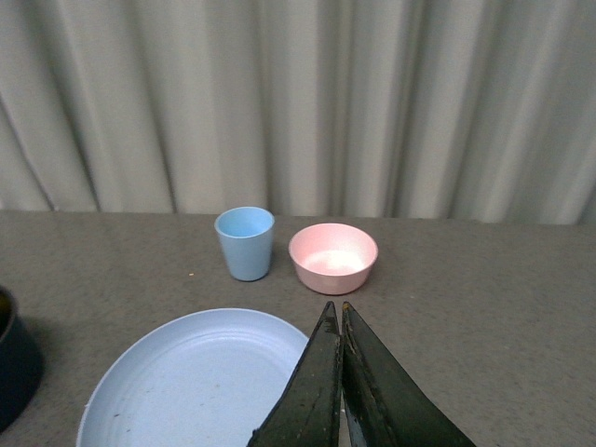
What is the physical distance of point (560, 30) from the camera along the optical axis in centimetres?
49.1

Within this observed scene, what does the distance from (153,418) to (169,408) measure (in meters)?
0.016

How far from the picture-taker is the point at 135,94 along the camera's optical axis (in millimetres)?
551

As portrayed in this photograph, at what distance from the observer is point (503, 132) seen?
0.584 meters

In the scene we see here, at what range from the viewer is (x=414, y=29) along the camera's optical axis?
53.0cm

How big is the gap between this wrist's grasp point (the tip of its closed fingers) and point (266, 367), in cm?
31.4

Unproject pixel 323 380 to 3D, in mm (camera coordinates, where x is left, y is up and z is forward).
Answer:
(-5, -29, 71)

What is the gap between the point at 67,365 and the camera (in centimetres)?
40.2

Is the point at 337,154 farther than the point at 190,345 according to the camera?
Yes

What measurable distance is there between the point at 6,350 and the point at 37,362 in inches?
2.45

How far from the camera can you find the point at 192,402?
356mm

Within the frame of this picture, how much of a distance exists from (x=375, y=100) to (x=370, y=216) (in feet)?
0.672

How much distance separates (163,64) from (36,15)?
0.177 m

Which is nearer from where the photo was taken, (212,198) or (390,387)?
(390,387)

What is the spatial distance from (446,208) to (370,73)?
279mm

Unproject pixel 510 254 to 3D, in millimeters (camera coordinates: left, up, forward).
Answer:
(-324, -41, 563)

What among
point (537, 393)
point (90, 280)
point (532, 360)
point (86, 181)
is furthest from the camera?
point (86, 181)

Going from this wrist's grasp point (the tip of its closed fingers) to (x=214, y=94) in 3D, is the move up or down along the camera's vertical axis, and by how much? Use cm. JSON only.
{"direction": "up", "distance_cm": 21.9}

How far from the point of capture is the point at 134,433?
1.087ft

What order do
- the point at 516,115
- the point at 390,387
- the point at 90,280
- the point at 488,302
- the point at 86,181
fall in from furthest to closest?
1. the point at 86,181
2. the point at 516,115
3. the point at 90,280
4. the point at 488,302
5. the point at 390,387

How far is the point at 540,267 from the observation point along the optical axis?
0.537 metres

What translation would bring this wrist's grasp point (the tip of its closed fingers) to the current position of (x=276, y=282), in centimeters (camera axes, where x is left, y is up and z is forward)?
(3.9, -5.3, 41.2)

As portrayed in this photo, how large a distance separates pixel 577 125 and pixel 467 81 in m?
0.203

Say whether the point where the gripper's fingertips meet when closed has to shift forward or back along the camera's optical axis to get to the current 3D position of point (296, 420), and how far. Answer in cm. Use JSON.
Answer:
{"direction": "back", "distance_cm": 3.9}

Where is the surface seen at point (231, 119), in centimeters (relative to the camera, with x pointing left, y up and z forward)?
(10.3, 16.6, 56.9)

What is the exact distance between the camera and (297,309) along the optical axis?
1.531 ft
